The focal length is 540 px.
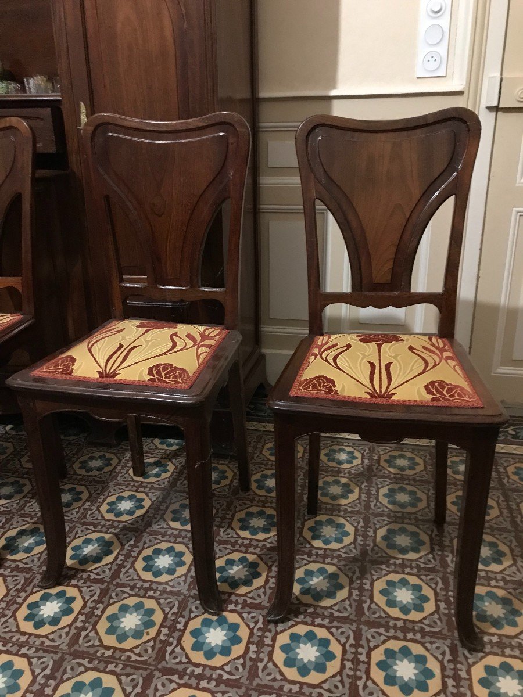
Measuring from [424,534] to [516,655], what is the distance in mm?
378

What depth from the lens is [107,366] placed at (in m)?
1.20

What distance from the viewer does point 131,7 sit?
1452 mm

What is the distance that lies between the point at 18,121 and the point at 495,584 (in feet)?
5.54

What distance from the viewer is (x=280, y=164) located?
6.57 ft

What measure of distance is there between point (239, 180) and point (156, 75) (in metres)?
0.46

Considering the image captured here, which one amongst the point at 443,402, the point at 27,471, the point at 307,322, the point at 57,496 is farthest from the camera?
the point at 307,322

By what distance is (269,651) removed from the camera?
1118 mm

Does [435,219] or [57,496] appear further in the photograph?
[435,219]

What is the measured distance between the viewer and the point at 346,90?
6.13 ft

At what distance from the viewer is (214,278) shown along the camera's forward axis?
1671mm

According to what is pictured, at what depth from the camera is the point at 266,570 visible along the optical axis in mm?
1331

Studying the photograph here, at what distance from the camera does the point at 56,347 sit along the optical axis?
6.24 feet

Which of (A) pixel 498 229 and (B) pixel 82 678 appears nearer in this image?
(B) pixel 82 678

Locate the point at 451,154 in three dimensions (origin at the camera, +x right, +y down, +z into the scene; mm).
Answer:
(445, -453, 1272)

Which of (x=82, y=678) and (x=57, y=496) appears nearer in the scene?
(x=82, y=678)

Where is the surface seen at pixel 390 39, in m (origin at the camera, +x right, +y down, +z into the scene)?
(0.42, -1.02, 1.80)

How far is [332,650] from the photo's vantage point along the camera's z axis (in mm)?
1118

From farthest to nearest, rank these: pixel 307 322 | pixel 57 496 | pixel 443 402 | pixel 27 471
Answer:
pixel 307 322 > pixel 27 471 > pixel 57 496 > pixel 443 402

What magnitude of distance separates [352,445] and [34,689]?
3.87 ft

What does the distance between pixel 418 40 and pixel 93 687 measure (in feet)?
6.55

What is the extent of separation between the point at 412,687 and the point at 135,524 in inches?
31.8

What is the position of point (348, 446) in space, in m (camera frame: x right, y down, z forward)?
(0.30, 0.34, 1.88)
